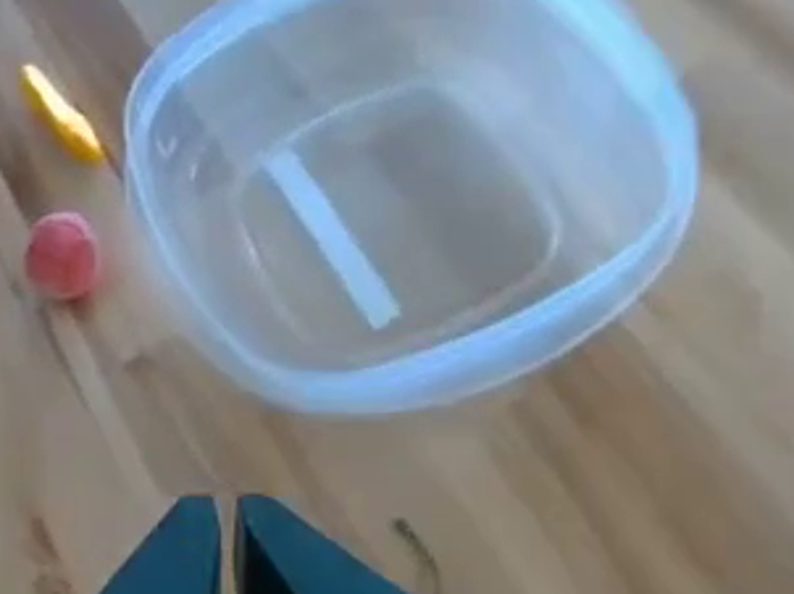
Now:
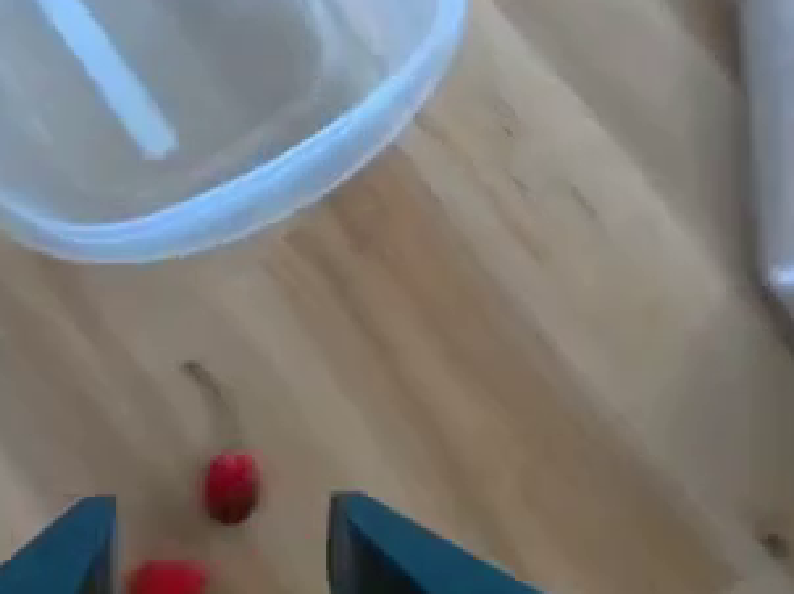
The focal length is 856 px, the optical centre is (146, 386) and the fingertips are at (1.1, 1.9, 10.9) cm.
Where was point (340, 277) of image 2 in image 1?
[560, 450]
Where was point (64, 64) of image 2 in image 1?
[301, 243]
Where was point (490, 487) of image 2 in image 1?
out of view
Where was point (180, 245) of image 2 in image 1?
[396, 401]
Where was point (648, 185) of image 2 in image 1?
out of view
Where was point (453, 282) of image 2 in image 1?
[683, 463]
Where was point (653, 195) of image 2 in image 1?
out of view
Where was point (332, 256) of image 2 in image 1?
[553, 429]
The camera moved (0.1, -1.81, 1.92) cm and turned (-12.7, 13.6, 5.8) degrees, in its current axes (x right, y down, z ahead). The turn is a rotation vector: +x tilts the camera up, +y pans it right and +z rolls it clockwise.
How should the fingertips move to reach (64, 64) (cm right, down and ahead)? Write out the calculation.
Same point in image 1: (301, 243)
Lens distortion: small
With the camera's turn undone = (301, 243) rotated by (12.7, -13.6, -5.8) degrees = (73, 34)
Parallax in y = 34 - 64 = -30 px
Pixels from centre = 34 - 386 = -352 px
Depth = (focal length · move down - pixels from centre · move ahead) / parallax = (856 · (-1.81) - (-352) · 1.92) / (-30) = (-1549.36 - (-675.84)) / (-30) = -873.52 / (-30) = 29.1 cm
Right of the camera = (x - centre x) · depth / focal length = (64 - 146) · 29.1 / 856 = -2.8 cm
Down from the camera = (y - centre y) · depth / focal length = (64 - 386) · 29.1 / 856 = -10.9 cm
From the fingertips = (right, down, depth) - fingertips = (-2.8, -10.9, 29.1) - (1.1, 1.9, 10.9) = (-3.9, -12.8, 18.2) cm
Between the fingers? no
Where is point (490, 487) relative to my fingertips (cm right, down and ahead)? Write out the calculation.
Same point in image 1: out of view, so can't triangulate
Depth ≈ 27.2 cm
Right of the camera = (x - centre x) · depth / focal length = (490 - 146) · 27.2 / 856 = 10.9 cm
Down from the camera = (y - centre y) · depth / focal length = (487 - 386) · 27.2 / 856 = 3.2 cm
From the fingertips = (right, down, depth) - fingertips = (10.9, 3.2, 27.2) - (1.1, 1.9, 10.9) = (9.8, 1.3, 16.3) cm
Between the fingers? no
